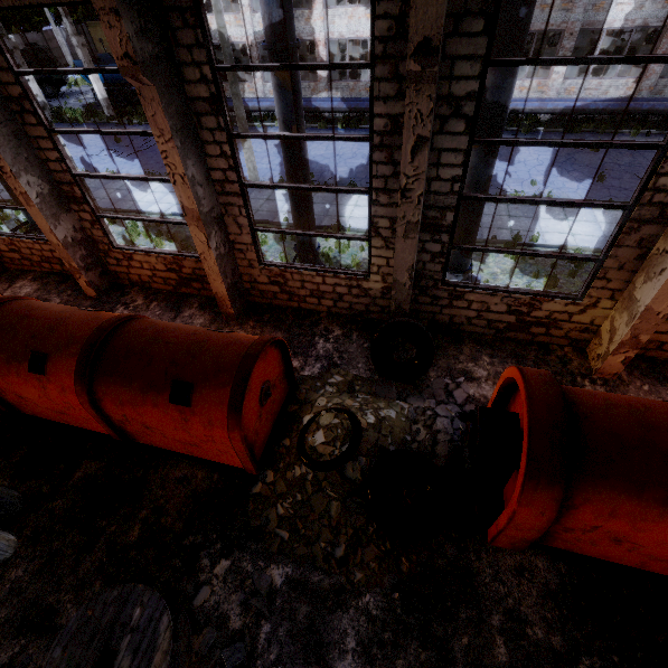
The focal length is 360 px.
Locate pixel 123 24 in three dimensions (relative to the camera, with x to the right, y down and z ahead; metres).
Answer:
(-3.05, -4.49, 5.15)

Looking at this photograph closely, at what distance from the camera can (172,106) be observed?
6.31 m

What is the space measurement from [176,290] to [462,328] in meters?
8.20

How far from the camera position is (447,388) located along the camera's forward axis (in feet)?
25.7

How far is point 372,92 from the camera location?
585 cm

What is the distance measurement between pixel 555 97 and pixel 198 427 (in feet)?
80.8

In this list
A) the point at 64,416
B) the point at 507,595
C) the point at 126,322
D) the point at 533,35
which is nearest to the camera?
the point at 507,595

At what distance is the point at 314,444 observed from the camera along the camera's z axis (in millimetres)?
6571

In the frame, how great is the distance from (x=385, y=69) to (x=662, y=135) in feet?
69.9

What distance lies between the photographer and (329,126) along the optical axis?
73.1 feet

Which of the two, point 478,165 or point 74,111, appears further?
point 74,111

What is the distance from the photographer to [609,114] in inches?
737

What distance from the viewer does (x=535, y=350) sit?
8401 millimetres

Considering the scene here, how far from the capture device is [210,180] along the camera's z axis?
25.2 feet

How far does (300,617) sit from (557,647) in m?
3.54

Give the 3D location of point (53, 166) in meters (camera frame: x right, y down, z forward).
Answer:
(-6.77, -4.05, 8.59)

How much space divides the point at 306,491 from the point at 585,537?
421 centimetres

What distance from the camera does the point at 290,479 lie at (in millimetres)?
6470

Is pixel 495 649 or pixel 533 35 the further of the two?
pixel 533 35

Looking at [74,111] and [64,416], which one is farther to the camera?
[74,111]

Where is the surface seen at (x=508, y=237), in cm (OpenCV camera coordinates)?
(614, -339, 1258)

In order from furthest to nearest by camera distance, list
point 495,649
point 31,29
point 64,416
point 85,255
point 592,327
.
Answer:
point 31,29 → point 85,255 → point 592,327 → point 64,416 → point 495,649

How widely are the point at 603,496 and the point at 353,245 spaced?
1015 centimetres
